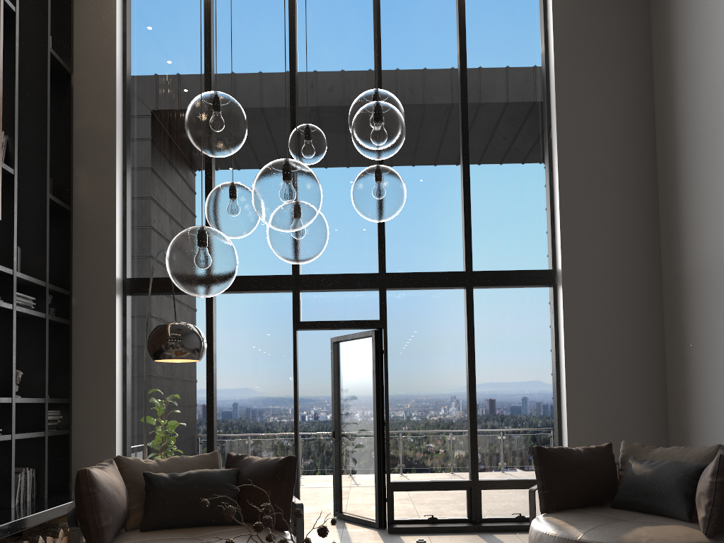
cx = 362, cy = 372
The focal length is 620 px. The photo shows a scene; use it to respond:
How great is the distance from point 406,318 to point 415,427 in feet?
3.57

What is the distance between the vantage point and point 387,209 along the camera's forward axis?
260 centimetres

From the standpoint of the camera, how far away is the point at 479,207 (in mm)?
6242

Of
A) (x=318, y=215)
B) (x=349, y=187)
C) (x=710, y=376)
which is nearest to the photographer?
(x=318, y=215)

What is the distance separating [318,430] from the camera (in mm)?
23558

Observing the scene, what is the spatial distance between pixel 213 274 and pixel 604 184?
5087 mm

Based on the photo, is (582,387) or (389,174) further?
(582,387)

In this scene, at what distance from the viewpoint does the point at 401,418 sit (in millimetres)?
6142

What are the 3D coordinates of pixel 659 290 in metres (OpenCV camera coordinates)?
(2.84, -0.78, 5.92)

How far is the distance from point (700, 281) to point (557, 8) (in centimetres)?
305

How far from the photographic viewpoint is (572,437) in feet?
19.2

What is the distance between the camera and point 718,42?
491 cm

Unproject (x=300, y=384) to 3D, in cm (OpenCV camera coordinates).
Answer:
(-237, 49, 2374)

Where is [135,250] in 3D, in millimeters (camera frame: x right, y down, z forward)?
(-2286, -1227, 6244)

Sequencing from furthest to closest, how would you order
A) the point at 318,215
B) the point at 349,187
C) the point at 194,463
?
the point at 349,187
the point at 194,463
the point at 318,215

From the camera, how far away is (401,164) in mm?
6269

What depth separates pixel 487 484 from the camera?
5997 millimetres

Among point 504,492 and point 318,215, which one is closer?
point 318,215

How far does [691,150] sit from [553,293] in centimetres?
167

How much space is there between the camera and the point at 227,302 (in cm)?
621

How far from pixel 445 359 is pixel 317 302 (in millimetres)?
1408

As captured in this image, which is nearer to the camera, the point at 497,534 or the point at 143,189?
the point at 497,534

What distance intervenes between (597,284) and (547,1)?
2.92m
